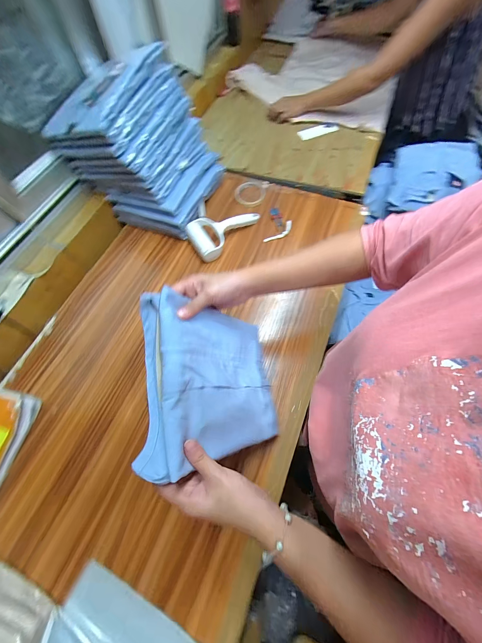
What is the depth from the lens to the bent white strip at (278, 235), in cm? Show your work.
Opposite edges: (264, 242), (291, 220)
Physical span across the line of sight ≈ 9.1 cm
Span in the image = √((291 - 264)² + (242 - 220)²) = 35 px
Focal length ≈ 240 px
Depth = focal length · physical span / span in the image = 240 · 9.1 / 35 = 62.4 cm
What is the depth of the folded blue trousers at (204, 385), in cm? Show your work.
Opposite edges: (165, 285), (163, 485)
Physical span across the line of sight ≈ 30.0 cm
Span in the image = √((165 - 163)² + (485 - 285)²) = 200 px
Depth = focal length · physical span / span in the image = 240 · 30.0 / 200 = 36.0 cm
